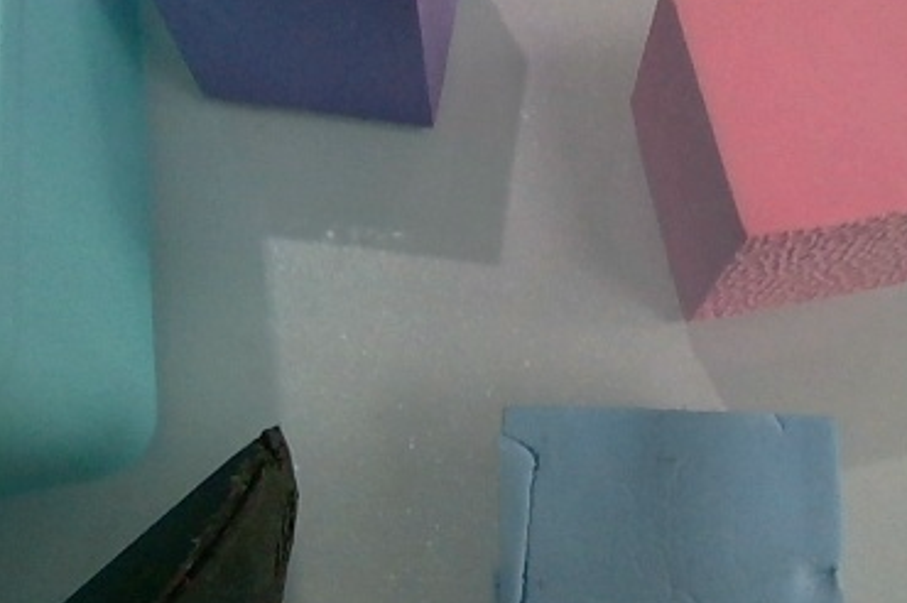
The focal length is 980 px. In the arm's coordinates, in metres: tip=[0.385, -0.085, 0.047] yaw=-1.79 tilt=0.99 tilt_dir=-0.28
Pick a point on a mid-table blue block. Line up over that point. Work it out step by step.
Mid-table blue block: pixel (667, 574)
Where the gripper would land: (587, 525)
Gap right in the picture: about 0.014 m
Gap up in the picture: about -0.007 m
Picture right, in the arm's axes = (cos(yaw), sin(yaw)) = (cos(-1.79), sin(-1.79)) = (-0.217, -0.976)
Picture up, in the arm's axes = (-sin(yaw), cos(yaw)) = (0.976, -0.217)
Move = gap right * picture right + gap up * picture up = 0.014 * (-0.217, -0.976) + (-0.007) * (0.976, -0.217) = (-0.010, -0.012) m
New position = tip + move = (0.385, -0.085) + (-0.010, -0.012) = (0.375, -0.097) m
Length of the move = sqrt((-0.010)^2 + (-0.012)^2) = 0.016 m
Lined up before the move (within 0.02 m)? 0.016 < 0.02, so yes
